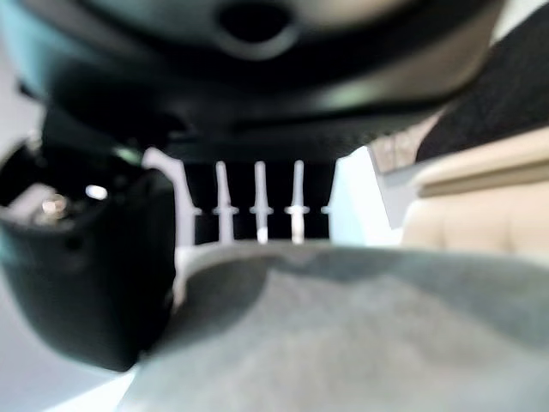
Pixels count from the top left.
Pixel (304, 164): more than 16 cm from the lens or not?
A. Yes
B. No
B.
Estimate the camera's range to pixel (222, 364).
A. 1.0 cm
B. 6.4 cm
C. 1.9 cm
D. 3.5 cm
B.
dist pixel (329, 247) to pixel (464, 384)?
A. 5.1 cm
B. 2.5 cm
A.
